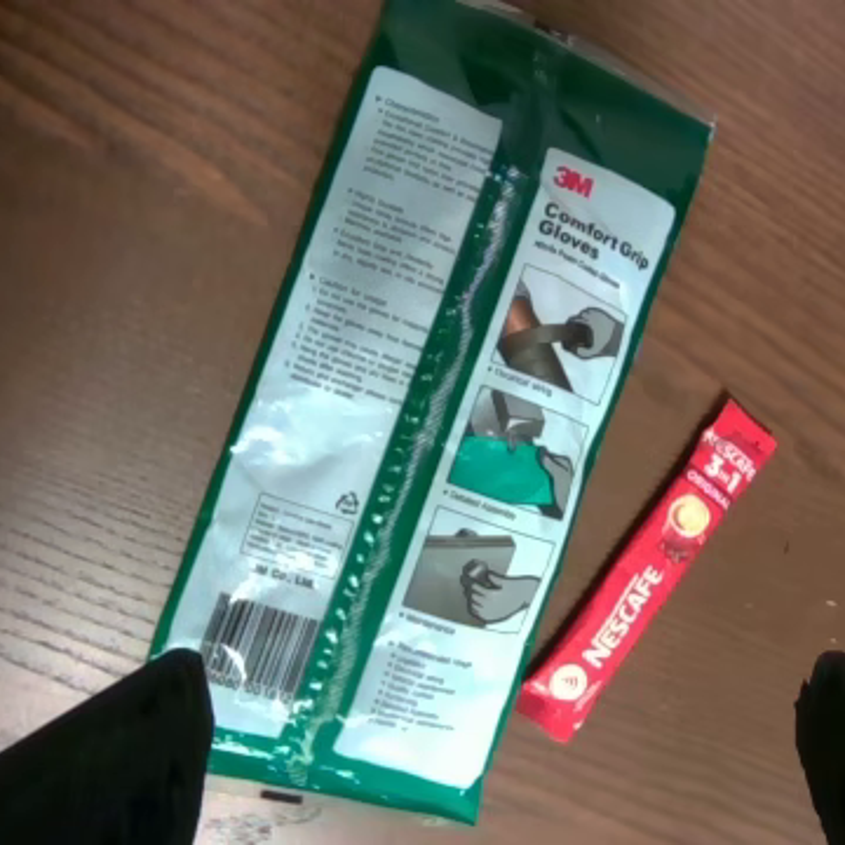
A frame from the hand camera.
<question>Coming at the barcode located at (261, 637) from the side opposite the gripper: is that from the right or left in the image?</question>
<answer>left</answer>
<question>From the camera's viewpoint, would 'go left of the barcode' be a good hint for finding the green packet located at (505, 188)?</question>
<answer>no</answer>
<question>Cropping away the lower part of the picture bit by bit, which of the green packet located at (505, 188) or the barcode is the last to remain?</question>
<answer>the green packet</answer>
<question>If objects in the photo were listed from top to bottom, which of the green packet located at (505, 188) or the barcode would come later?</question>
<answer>the barcode</answer>
